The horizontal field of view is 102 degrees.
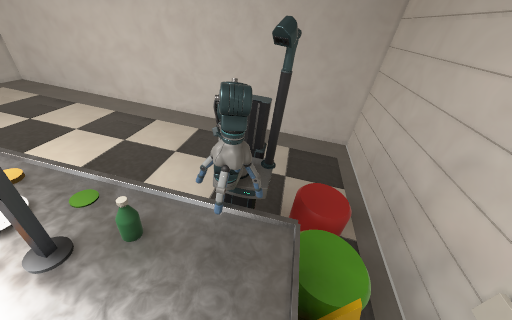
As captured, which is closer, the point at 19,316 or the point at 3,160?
the point at 19,316

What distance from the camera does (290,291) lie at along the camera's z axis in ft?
2.199

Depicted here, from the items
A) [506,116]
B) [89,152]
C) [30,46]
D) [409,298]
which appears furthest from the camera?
[30,46]

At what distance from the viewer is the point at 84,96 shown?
3.842 metres

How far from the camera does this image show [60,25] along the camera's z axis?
3.421m

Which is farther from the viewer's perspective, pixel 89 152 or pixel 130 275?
pixel 89 152

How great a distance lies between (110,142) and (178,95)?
1.417 m

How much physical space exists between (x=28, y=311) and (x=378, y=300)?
1.904 m

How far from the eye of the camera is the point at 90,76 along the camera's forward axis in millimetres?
3819

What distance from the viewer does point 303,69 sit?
305.1 cm

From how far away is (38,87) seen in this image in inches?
154.11

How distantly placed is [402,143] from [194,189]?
210.0 centimetres

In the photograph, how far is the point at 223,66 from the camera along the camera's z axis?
3.254 metres

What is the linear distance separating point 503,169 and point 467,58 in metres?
0.850

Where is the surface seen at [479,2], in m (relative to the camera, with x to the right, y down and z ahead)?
(1.523, -1.073, 1.415)

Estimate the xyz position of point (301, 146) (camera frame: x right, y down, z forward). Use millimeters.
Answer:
(726, -216, 3316)

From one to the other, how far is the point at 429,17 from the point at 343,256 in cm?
232.3

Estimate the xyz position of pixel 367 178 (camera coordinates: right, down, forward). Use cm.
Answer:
(134.3, 22.3, 250.2)

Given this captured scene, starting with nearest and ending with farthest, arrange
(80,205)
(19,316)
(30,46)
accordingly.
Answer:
(19,316) < (80,205) < (30,46)

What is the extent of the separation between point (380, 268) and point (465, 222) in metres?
0.808

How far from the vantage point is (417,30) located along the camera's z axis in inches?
83.32

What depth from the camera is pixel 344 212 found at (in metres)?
1.685

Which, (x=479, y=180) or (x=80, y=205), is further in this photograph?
(x=479, y=180)
